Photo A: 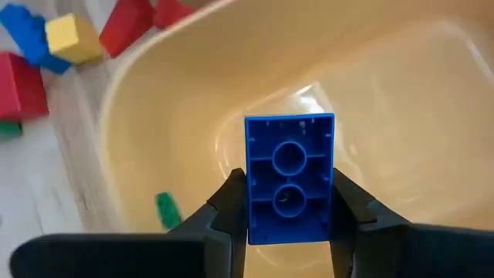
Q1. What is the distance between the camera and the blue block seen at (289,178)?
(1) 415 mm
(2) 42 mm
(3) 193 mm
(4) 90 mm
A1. 4

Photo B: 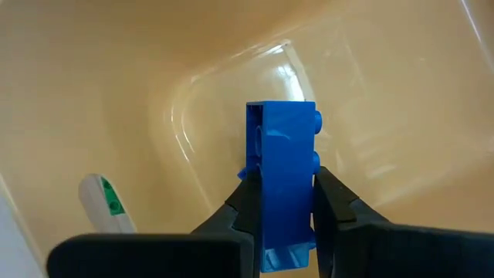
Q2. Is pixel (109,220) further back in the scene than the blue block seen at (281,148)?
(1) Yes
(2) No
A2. 1

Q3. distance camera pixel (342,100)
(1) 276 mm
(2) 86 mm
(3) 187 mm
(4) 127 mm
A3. 3

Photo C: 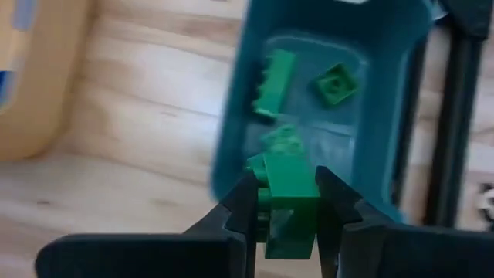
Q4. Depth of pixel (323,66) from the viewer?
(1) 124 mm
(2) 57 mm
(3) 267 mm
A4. 3

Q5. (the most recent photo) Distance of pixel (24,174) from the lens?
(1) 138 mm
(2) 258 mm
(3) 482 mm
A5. 2

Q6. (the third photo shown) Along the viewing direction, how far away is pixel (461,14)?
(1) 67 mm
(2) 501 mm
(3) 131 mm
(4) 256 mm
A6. 4

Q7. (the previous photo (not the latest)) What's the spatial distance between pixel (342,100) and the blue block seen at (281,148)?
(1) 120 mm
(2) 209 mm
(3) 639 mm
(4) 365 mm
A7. 1

